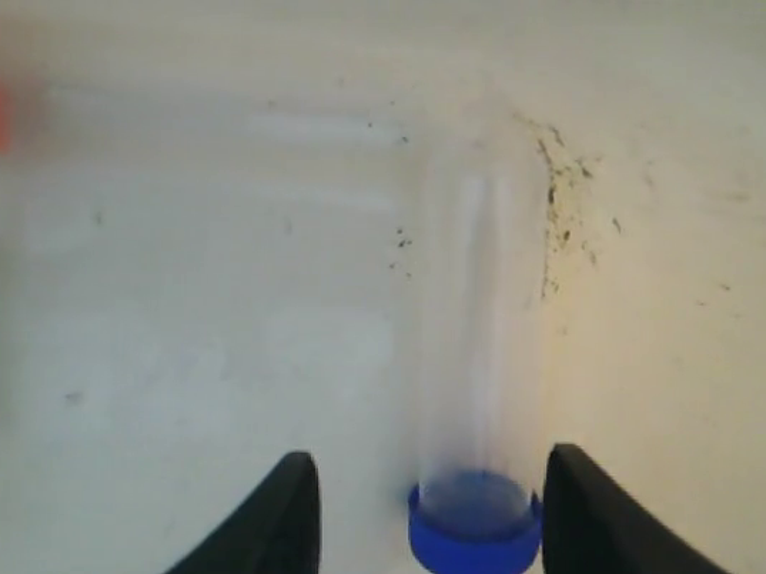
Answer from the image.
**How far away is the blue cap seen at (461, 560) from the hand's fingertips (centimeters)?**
5.5cm from the fingertips.

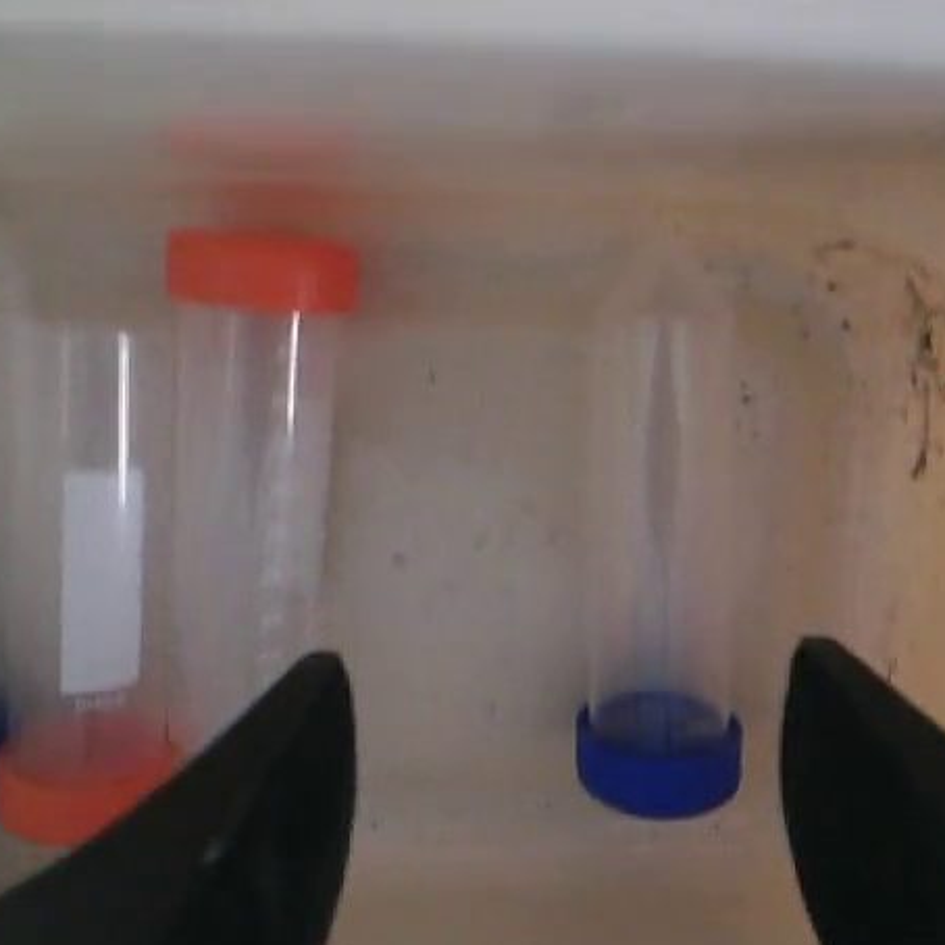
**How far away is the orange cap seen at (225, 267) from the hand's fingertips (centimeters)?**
11.6cm from the fingertips.

